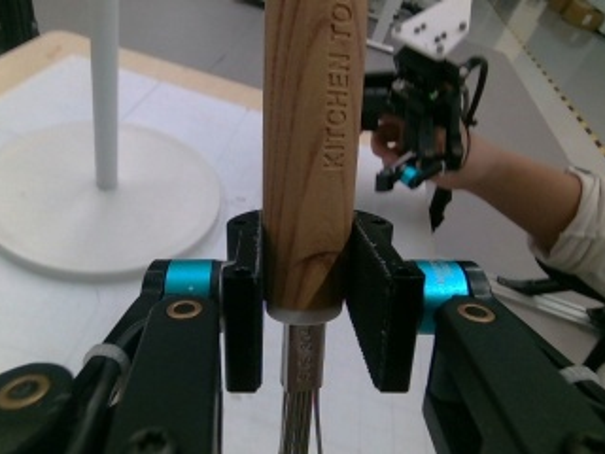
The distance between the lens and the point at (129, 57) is 60.0 centimetres.
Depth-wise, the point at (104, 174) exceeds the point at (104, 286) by 4.6 centimetres.
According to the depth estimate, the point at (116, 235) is 32.8 centimetres from the camera.
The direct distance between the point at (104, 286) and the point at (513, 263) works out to 162.2 centimetres.
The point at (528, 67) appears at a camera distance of 379.9 centimetres.
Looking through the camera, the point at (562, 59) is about 439.9 centimetres away.
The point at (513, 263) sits 161.8 centimetres from the camera.
